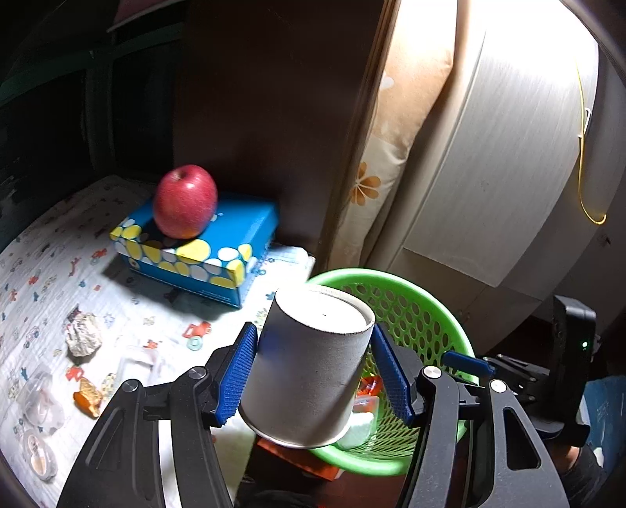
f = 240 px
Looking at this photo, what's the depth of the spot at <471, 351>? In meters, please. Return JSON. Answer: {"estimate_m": 0.267}
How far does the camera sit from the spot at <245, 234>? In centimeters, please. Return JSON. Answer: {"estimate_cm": 29.5}
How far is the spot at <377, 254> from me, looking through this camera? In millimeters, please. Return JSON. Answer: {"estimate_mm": 877}
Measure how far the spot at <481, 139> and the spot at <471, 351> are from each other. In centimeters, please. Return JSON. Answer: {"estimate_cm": 44.7}
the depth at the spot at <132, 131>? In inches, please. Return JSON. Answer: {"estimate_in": 18.5}
